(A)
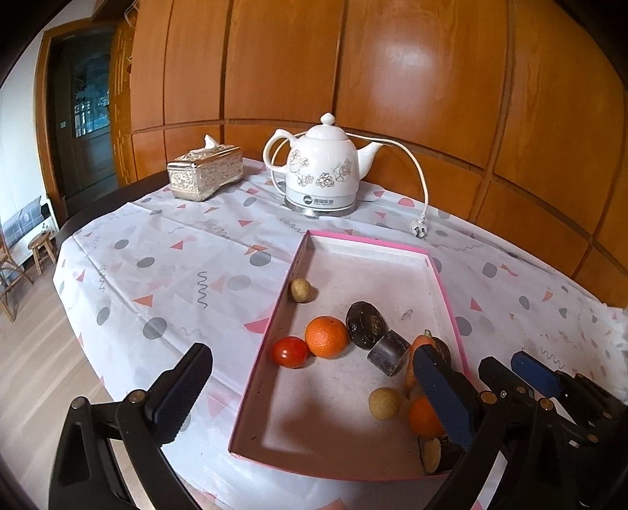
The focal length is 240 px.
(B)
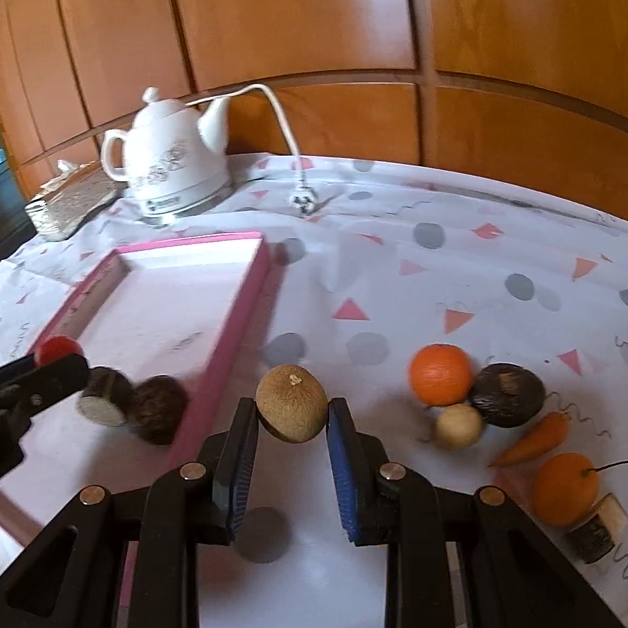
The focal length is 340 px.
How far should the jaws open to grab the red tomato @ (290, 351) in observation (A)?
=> 3.0 cm.
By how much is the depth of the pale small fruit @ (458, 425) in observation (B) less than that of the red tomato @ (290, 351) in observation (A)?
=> 4.0 cm.
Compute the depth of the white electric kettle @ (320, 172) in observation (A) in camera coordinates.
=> 39.5 cm.
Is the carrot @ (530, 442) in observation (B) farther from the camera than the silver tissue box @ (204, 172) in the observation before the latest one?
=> No.
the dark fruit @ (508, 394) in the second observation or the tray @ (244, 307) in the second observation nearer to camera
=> The dark fruit.
